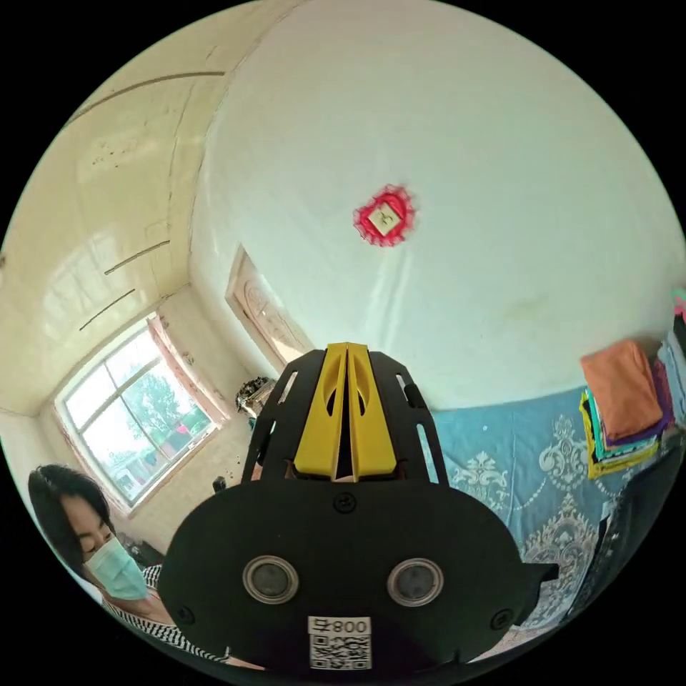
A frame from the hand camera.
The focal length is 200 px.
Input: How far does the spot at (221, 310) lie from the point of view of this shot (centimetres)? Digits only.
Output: 267.1
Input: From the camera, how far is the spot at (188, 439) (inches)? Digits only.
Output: 107.7
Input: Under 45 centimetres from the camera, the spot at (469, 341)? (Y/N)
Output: N
